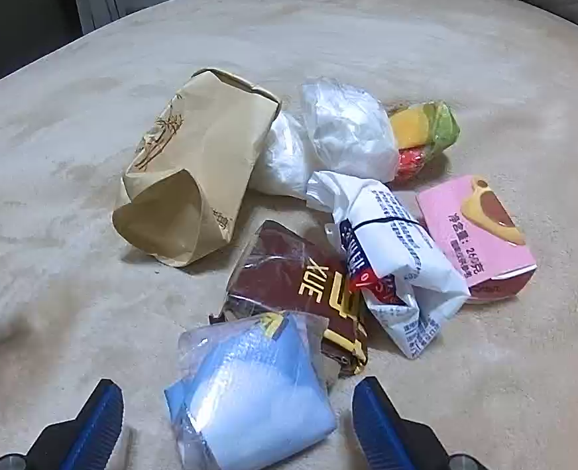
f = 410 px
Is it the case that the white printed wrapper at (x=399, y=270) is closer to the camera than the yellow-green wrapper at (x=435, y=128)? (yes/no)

Yes

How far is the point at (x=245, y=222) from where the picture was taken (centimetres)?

It's roughly 21.0 centimetres from the lens.

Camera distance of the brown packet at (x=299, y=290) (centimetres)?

The camera is 15.0 centimetres from the brown packet at (x=299, y=290).

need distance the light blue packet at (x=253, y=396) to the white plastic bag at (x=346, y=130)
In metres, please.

Roughly 0.126 metres in a straight line.

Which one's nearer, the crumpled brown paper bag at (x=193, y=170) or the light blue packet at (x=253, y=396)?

The light blue packet is nearer.

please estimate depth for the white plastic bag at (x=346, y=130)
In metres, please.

0.183 metres, roughly.

